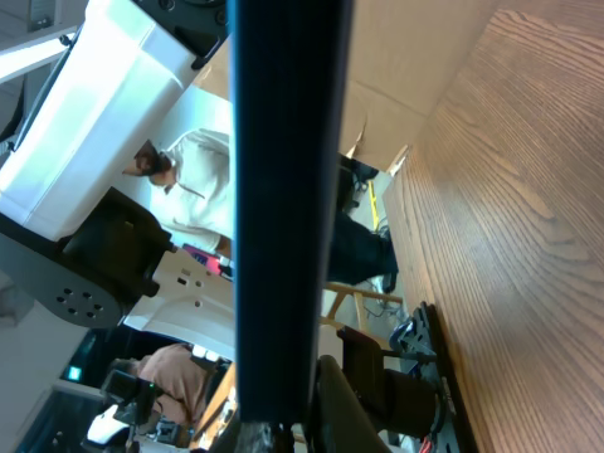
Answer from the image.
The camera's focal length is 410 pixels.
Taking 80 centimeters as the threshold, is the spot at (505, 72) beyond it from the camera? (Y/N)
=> N
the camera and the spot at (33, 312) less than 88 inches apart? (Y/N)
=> N
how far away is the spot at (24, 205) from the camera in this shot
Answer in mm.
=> Depth: 268 millimeters.
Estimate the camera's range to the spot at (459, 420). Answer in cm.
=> Estimated at 43.1 centimeters.
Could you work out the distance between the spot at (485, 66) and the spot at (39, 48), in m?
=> Around 2.494 meters, point to point.
